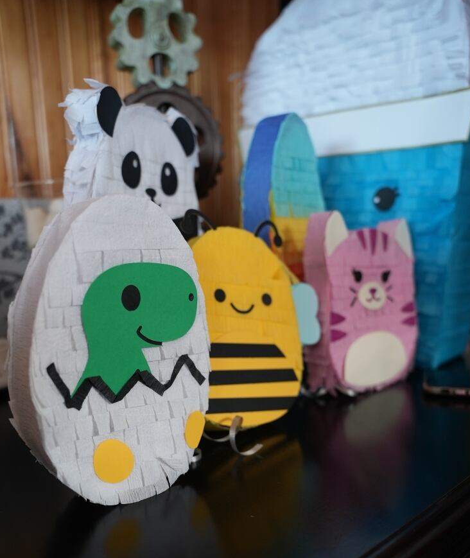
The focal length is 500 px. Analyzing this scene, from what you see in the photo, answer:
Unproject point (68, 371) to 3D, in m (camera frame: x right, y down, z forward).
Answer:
(-0.12, 0.07, 0.37)

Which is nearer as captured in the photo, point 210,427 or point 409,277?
point 210,427

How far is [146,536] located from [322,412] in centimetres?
30

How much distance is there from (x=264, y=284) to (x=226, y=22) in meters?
0.76

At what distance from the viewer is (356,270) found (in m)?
0.66

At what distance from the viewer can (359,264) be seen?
66 cm

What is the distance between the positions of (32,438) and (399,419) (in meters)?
0.41

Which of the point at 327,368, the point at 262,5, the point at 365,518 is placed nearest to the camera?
the point at 365,518

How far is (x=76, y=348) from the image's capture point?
377mm

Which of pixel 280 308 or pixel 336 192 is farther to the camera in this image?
pixel 336 192

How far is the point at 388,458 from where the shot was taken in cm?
50

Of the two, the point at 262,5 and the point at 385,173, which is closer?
the point at 385,173

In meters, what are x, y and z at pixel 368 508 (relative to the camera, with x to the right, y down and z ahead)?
(0.11, 0.19, 0.41)

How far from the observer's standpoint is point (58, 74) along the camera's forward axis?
872mm

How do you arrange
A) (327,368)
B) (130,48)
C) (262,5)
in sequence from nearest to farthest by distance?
(327,368) → (130,48) → (262,5)

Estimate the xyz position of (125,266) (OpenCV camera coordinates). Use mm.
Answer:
(-87, -10, 403)

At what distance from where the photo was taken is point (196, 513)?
0.41 meters

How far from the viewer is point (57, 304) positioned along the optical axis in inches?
14.4

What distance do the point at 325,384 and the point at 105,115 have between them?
41cm

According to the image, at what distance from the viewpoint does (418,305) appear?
78 centimetres

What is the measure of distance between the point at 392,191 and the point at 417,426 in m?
0.37

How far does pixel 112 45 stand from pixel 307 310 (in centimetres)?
49

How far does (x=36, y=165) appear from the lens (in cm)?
88
